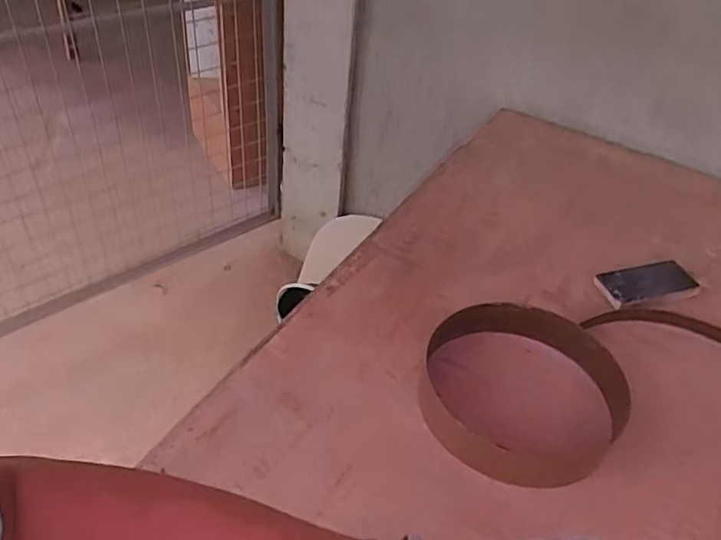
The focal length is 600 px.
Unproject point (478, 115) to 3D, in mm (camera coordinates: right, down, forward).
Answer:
(282, -370, 1444)

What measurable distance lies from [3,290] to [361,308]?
1131mm

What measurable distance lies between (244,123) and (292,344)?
1.031m

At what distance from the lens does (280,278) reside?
192.3 cm

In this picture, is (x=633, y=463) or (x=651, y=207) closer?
(x=633, y=463)

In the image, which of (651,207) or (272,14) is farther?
(272,14)

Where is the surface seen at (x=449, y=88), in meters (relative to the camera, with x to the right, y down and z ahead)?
(0.207, -0.421, 1.398)

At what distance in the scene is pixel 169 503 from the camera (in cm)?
28.3

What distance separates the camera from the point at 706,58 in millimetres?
1071

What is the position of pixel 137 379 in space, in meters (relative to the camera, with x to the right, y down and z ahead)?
(-0.635, 0.311, 1.718)

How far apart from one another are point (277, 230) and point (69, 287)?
0.607 metres

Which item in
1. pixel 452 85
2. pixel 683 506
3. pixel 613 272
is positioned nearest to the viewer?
pixel 683 506

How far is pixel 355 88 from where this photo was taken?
1363 mm

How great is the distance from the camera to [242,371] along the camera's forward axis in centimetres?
69.7

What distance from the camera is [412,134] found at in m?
1.456

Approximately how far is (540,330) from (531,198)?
0.300m

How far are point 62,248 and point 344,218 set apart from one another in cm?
72.3

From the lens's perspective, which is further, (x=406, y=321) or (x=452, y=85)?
(x=452, y=85)

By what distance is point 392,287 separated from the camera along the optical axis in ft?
2.684

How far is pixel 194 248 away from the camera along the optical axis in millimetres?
1808

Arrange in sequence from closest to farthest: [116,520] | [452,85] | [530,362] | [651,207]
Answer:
1. [116,520]
2. [530,362]
3. [651,207]
4. [452,85]

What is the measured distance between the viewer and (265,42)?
145.1 cm

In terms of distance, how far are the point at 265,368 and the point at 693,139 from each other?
0.929 m
